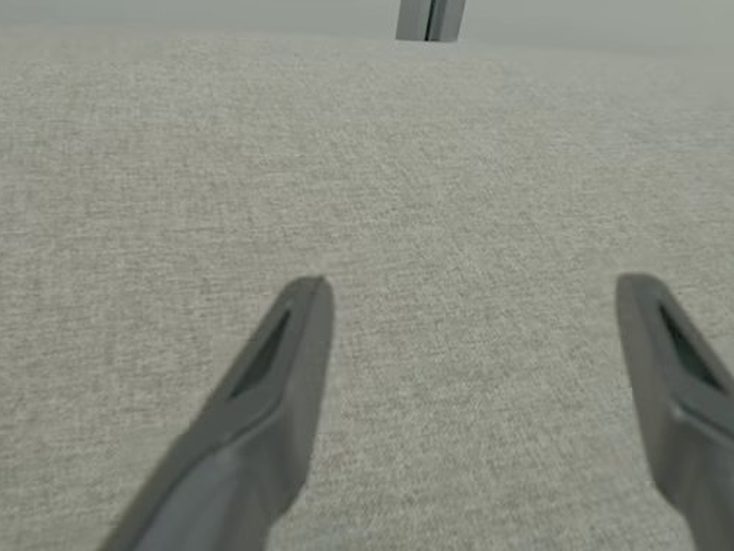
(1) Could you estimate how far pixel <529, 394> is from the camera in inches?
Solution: 6.9 inches
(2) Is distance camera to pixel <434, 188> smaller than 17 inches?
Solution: yes
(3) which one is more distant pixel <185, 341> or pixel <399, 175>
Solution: pixel <399, 175>
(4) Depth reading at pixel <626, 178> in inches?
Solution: 10.1 inches
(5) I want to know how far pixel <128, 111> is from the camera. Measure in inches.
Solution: 10.2 inches
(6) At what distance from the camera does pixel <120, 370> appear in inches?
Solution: 6.7 inches
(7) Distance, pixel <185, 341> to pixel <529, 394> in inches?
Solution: 3.2 inches
